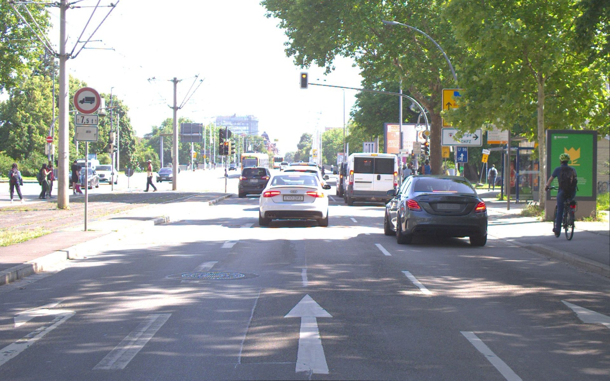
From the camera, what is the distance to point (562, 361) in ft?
29.0

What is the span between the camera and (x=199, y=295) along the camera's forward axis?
12892 millimetres

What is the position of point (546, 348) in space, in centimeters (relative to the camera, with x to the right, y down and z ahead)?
(213, 141, 952)

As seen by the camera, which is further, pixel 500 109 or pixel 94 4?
pixel 94 4

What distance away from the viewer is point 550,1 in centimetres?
3079

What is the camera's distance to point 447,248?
20.7m

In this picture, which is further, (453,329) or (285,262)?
(285,262)

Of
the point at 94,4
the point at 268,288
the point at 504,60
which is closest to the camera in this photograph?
the point at 268,288

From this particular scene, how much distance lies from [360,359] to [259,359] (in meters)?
0.80

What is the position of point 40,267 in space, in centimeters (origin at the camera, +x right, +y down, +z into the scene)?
(-391, 119, 1620)

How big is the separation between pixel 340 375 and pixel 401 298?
479 cm

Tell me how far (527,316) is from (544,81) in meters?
23.5

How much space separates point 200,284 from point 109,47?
83.1ft

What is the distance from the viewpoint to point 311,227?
27004mm

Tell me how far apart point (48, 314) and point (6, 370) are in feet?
10.1

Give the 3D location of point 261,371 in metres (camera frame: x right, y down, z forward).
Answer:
(-0.31, 1.36, 8.07)

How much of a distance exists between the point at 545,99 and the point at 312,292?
23079mm

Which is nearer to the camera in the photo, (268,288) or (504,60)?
(268,288)

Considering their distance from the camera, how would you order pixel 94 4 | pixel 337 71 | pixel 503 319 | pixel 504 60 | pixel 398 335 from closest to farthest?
pixel 398 335, pixel 503 319, pixel 504 60, pixel 94 4, pixel 337 71

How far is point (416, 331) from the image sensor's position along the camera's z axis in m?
10.1

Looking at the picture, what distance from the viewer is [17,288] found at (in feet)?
46.7

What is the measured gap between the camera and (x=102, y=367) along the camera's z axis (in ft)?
27.3

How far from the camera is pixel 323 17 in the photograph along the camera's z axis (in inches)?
2079
